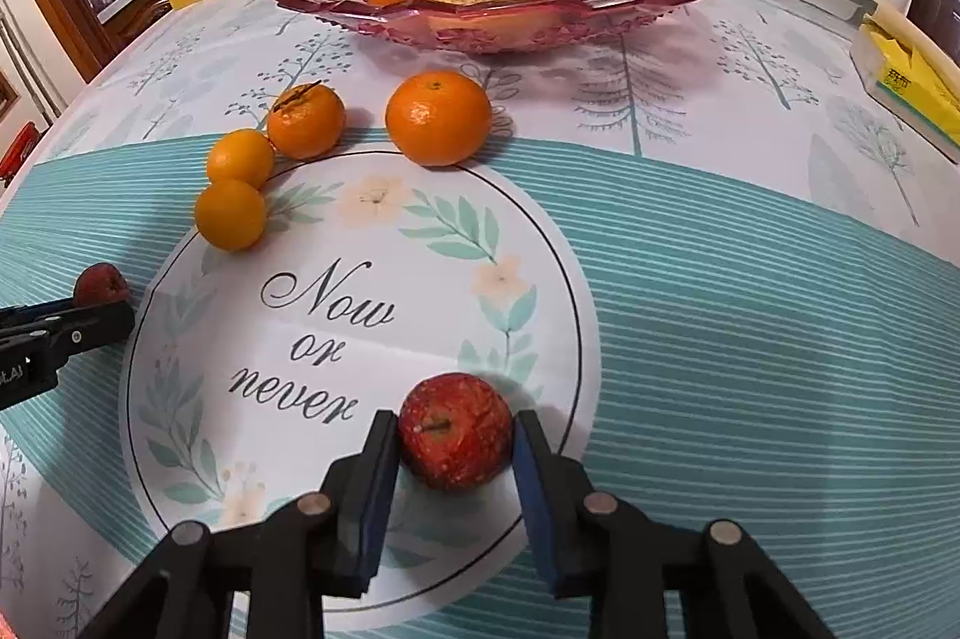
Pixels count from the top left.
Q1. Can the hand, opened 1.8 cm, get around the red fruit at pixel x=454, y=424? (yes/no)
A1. no

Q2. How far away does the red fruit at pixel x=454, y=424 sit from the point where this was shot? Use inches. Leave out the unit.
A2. 4.1

